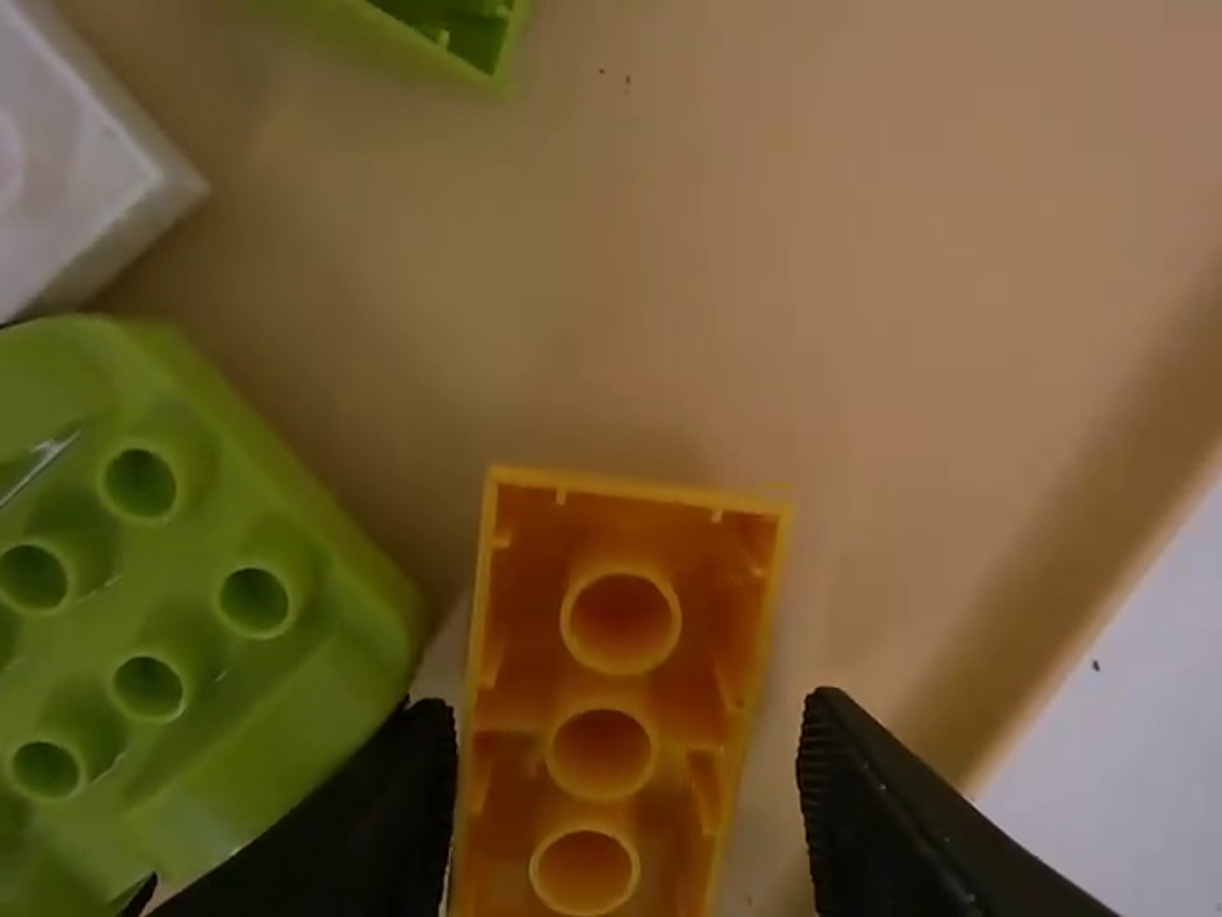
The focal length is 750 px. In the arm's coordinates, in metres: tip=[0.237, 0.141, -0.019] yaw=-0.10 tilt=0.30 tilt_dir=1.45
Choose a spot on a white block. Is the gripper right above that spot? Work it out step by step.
White block: at (77, 161)
Spot straight below the gripper: (631, 736)
Gap right in the picture: about -0.057 m
Gap up in the picture: about 0.069 m
Picture right, in the arm's axes = (cos(yaw), sin(yaw)) = (cos(-0.10), sin(-0.10)) = (0.995, -0.100)
Picture up, in the arm's axes = (-sin(yaw), cos(yaw)) = (0.100, 0.995)
Move = gap right * picture right + gap up * picture up = -0.057 * (0.995, -0.100) + 0.069 * (0.100, 0.995) = (-0.050, 0.074) m
Goal = tip + move = (0.237, 0.141) + (-0.050, 0.074) = (0.187, 0.215) m
Length of the move = sqrt((-0.050)^2 + 0.074^2) = 0.089 m
Lined up (within 0.02 m)? 0.089 >= 0.02, so no
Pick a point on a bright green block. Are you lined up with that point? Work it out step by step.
Bright green block: at (193, 619)
Spot straight below the gripper: (631, 736)
Gap right in the picture: about -0.044 m
Gap up in the picture: about 0.023 m
Picture right, in the arm's axes = (cos(yaw), sin(yaw)) = (cos(-0.10), sin(-0.10)) = (0.995, -0.100)
Picture up, in the arm's axes = (-sin(yaw), cos(yaw)) = (0.100, 0.995)
Move = gap right * picture right + gap up * picture up = -0.044 * (0.995, -0.100) + 0.023 * (0.100, 0.995) = (-0.041, 0.027) m
Goal = tip + move = (0.237, 0.141) + (-0.041, 0.027) = (0.196, 0.168) m
Length of the move = sqrt((-0.041)^2 + 0.027^2) = 0.049 m
Lined up (within 0.02 m)? 0.049 >= 0.02, so no
